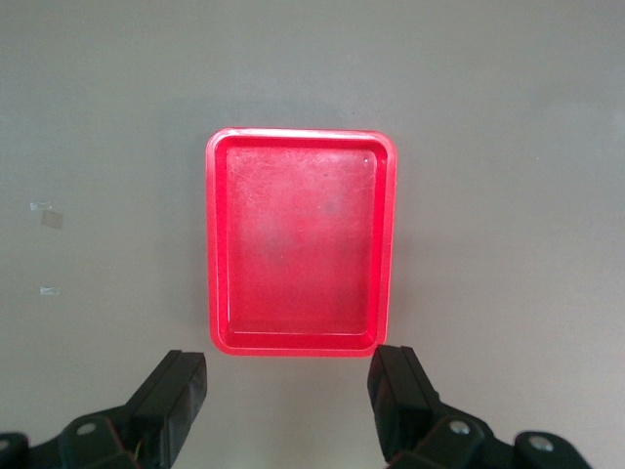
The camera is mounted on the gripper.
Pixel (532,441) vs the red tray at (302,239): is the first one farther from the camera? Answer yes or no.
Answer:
no
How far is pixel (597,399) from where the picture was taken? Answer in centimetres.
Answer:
around 62.1 cm
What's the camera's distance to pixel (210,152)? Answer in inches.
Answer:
around 20.3 in
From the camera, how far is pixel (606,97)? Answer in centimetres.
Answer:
around 54.0 cm
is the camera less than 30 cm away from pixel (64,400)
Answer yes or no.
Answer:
no
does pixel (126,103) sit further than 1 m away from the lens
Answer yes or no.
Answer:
no
